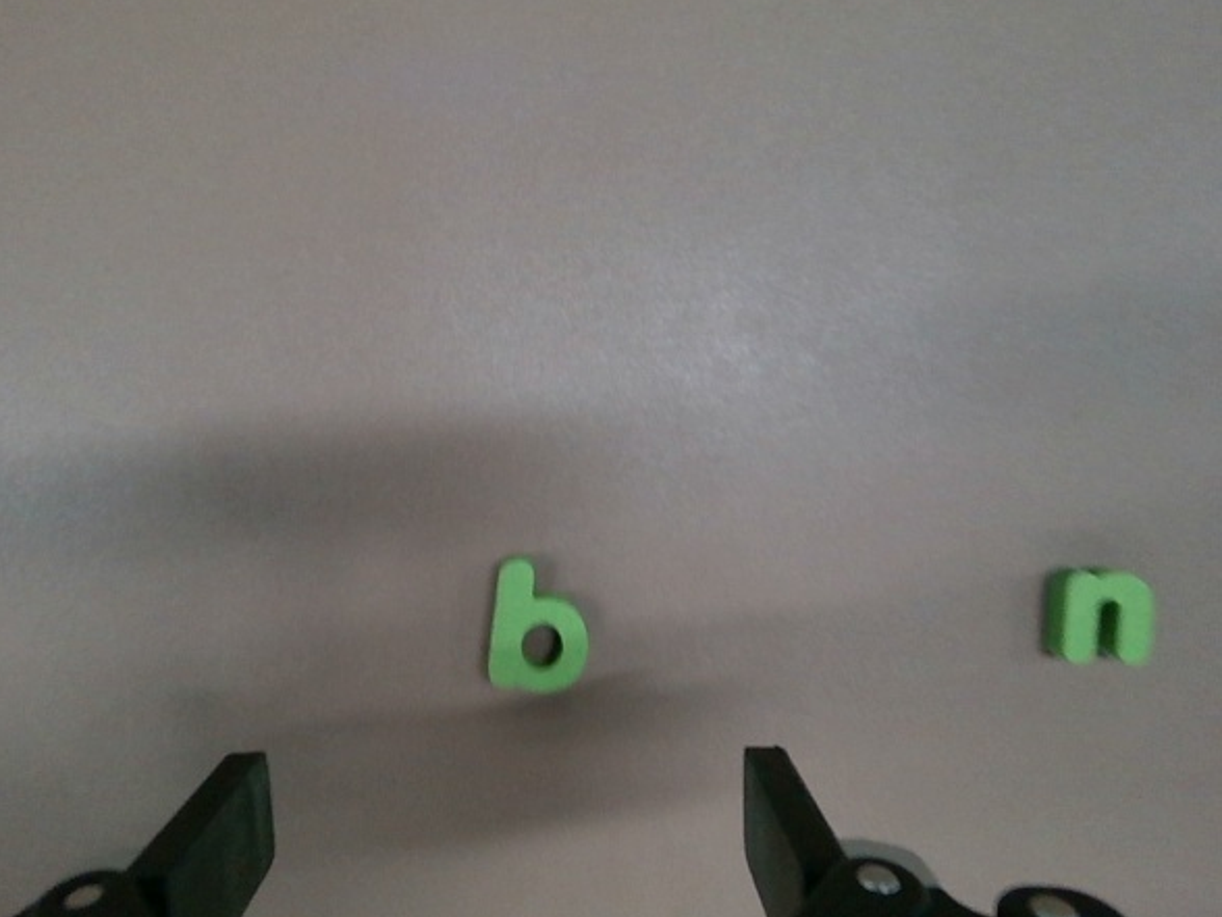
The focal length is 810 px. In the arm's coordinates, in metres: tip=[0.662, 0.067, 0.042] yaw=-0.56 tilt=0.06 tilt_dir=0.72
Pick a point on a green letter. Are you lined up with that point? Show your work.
Green letter: pixel (533, 629)
Spot straight below the gripper: (514, 693)
Error right in the picture ≈ 0.004 m
Error up in the picture ≈ 0.016 m
Picture right, in the arm's axes = (cos(yaw), sin(yaw)) = (cos(-0.56), sin(-0.56)) = (0.847, -0.531)
Picture up, in the arm's axes = (-sin(yaw), cos(yaw)) = (0.531, 0.847)
Move = error right × picture right + error up × picture up = 0.004 × (0.847, -0.531) + 0.016 × (0.531, 0.847) = (0.012, 0.011) m
Target = tip + move = (0.662, 0.067) + (0.012, 0.011) = (0.674, 0.078) m
Distance to move = √(0.012² + 0.011²) = 0.016 m
Lined up (within 0.02 m)? 0.016 < 0.02, so yes
